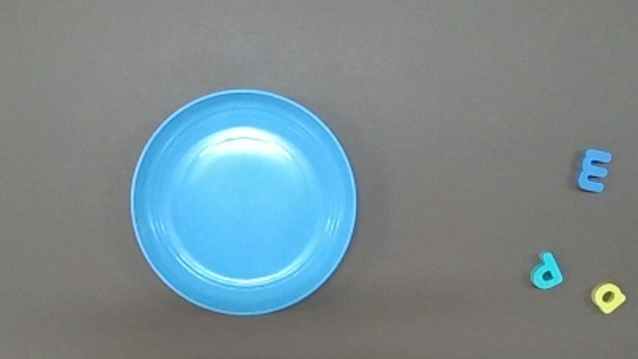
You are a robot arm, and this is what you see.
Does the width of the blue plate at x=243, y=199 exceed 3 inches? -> Yes
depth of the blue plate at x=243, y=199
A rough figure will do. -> 55 centimeters
